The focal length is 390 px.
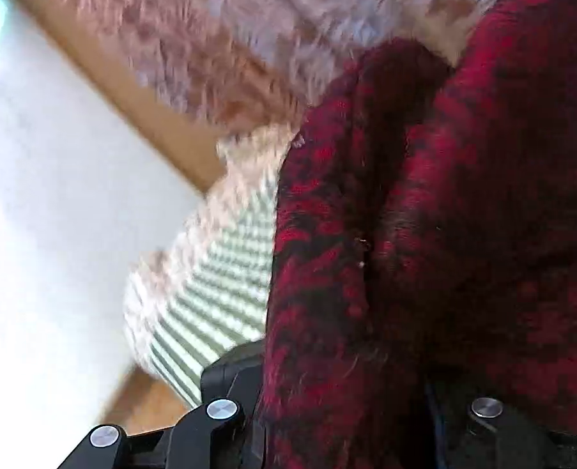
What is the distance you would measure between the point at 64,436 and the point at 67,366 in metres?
0.376

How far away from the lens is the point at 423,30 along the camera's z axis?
468 millimetres

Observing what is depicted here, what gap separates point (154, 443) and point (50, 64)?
2.007 meters

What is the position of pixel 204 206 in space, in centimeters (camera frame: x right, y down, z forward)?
(-23.1, -7.7, 106.5)

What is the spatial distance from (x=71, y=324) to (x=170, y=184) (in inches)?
34.13

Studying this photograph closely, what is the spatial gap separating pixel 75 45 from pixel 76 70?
0.425ft

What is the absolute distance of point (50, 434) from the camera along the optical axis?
59.60 inches

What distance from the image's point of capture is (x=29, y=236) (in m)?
1.518

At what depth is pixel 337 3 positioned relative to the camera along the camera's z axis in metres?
0.486

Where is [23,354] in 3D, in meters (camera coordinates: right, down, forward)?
(-1.268, 0.537, 1.480)

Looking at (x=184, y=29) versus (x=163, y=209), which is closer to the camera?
(x=184, y=29)

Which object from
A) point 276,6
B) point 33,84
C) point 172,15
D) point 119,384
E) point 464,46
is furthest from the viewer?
point 119,384

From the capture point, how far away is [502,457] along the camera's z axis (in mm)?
55

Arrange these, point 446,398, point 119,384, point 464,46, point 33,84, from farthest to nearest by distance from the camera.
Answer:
1. point 119,384
2. point 33,84
3. point 464,46
4. point 446,398

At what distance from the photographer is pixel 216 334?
0.560m

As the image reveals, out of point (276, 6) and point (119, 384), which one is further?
point (119, 384)

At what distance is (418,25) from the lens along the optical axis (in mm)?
463

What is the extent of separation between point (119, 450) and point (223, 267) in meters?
0.649

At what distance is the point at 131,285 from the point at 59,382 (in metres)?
1.114

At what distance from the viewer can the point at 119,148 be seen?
5.883 ft

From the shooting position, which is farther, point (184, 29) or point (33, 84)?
point (33, 84)

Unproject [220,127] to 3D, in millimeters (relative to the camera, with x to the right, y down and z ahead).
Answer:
(-197, -297, 1071)

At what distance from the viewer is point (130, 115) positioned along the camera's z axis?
1789mm
